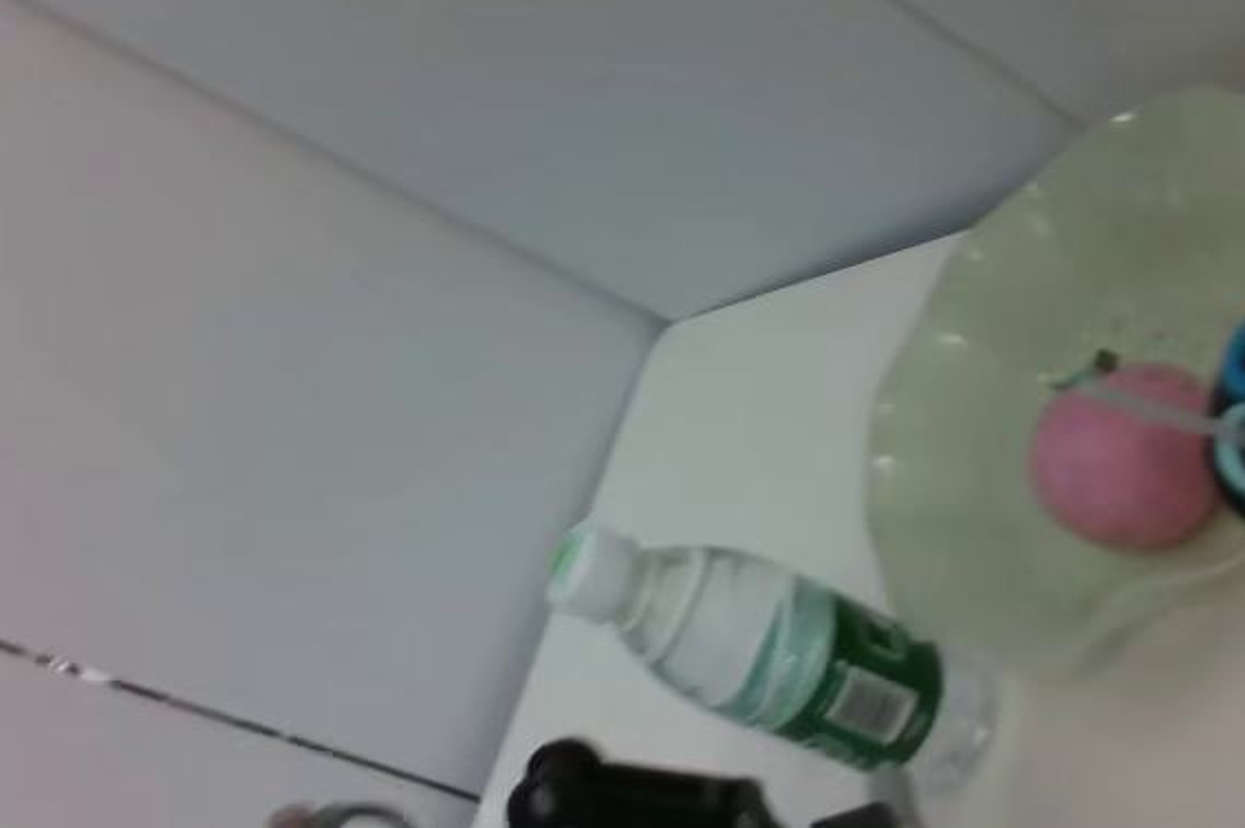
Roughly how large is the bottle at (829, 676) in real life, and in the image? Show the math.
Real size ≈ 18.0 cm
Opposite edges: (558, 553), (984, 747)
Size in the image = √((984 - 558)² + (747 - 553)²) = 468 px
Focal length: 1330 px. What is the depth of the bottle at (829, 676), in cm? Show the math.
Distance from the camera = focal length · real size / size in the image = 1330 · 18.0 / 468 = 51.2 cm
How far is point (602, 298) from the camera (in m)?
0.94
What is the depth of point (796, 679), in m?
0.47
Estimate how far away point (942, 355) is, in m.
0.55
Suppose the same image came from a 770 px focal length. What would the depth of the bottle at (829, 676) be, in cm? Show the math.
Distance from the camera = focal length · real size / size in the image = 770 · 18.0 / 468 = 29.6 cm
